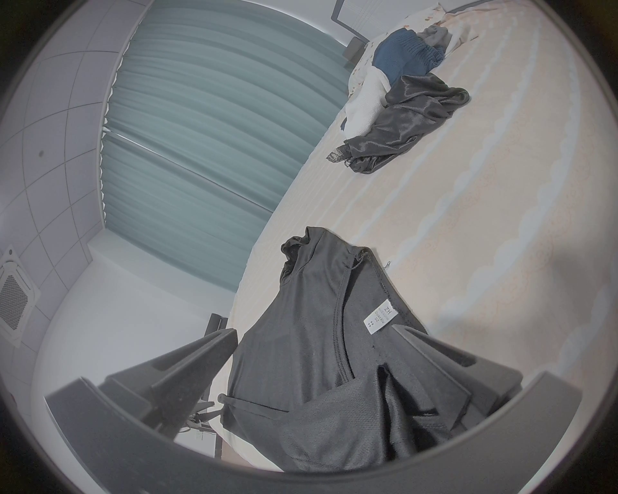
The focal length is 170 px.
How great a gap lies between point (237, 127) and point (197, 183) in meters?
0.716

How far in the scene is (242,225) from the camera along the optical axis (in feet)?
6.096

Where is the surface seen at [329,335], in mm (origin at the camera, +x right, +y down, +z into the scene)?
(26, 107, 185)

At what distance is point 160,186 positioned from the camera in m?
1.439

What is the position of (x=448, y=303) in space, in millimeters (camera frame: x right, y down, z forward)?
(104, 42, 98)

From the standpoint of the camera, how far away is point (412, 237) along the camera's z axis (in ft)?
0.501

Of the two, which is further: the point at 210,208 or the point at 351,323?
the point at 210,208

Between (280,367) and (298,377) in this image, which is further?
(280,367)

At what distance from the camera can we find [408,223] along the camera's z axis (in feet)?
0.537

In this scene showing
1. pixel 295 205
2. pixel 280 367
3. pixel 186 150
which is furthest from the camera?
pixel 186 150

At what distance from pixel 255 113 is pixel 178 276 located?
7.885 ft

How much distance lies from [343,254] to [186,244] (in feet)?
7.921

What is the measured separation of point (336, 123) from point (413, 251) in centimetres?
97.6

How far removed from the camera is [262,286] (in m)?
0.584

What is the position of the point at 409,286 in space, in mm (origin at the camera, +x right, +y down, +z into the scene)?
(91, 35, 135)

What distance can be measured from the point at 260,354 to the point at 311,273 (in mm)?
226

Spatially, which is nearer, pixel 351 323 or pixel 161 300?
pixel 351 323

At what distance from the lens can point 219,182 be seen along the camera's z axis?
60.45 inches

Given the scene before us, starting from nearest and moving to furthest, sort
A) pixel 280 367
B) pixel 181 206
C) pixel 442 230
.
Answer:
pixel 442 230 < pixel 280 367 < pixel 181 206

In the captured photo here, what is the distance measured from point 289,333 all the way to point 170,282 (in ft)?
8.819

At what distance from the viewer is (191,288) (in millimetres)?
2163

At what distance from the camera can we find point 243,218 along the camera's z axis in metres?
1.805

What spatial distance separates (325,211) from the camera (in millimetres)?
382
